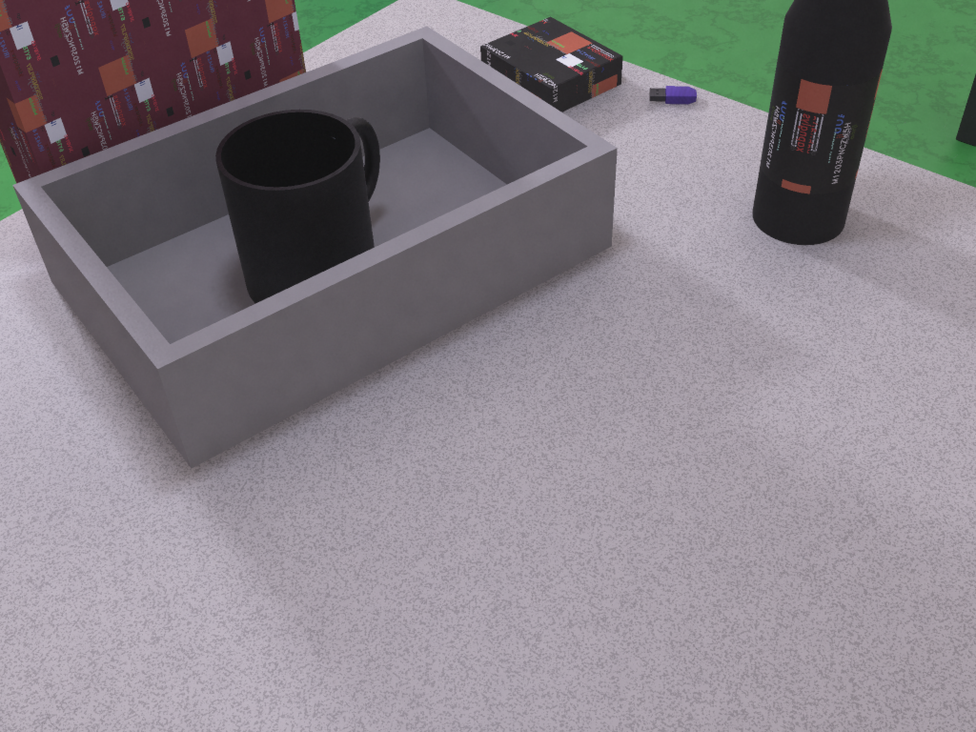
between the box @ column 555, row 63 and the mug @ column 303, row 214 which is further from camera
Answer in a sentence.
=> Between the box @ column 555, row 63 and the mug @ column 303, row 214, the more distant from the lens is the box.
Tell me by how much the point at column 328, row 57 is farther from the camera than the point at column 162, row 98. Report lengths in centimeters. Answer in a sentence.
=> Taking the point at column 162, row 98 as the reference, the point at column 328, row 57 is farther away by 19.7 cm.
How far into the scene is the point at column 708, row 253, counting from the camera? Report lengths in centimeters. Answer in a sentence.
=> Along the camera's viewing axis, the point at column 708, row 253 is 70.9 cm out.
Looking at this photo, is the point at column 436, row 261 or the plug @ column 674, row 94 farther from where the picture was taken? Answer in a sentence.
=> Between the plug @ column 674, row 94 and the point at column 436, row 261, the one that lies farther from the camera is the plug @ column 674, row 94.
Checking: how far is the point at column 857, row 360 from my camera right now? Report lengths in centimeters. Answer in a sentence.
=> The depth of the point at column 857, row 360 is 63.5 cm.
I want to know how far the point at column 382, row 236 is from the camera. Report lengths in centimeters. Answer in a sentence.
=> The point at column 382, row 236 appears at a camera distance of 72.7 cm.
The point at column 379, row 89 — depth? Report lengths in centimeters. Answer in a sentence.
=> The point at column 379, row 89 is at a depth of 77.0 cm.
